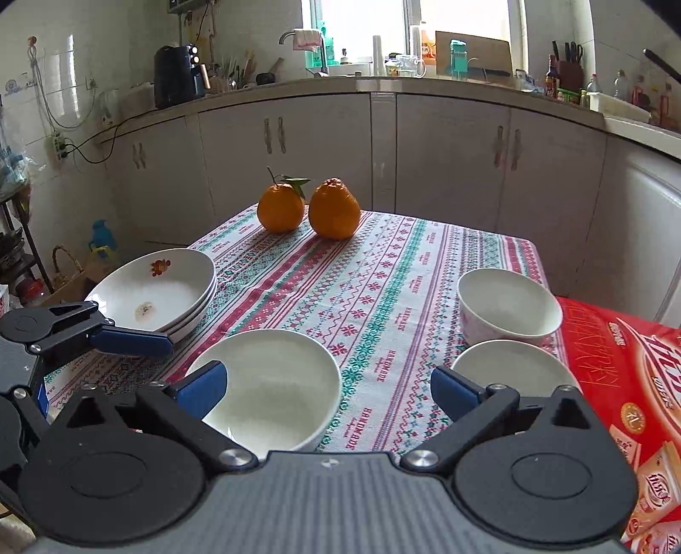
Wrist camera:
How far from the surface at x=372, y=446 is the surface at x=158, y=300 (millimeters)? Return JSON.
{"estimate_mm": 297}

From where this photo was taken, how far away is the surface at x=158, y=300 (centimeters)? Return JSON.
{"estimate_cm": 35.1}

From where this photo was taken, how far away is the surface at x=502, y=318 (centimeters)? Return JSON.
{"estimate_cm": 30.4}

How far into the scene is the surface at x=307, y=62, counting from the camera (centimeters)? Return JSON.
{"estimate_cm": 128.9}

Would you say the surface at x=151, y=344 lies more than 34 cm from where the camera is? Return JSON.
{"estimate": false}

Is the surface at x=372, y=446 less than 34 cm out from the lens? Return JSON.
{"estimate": true}

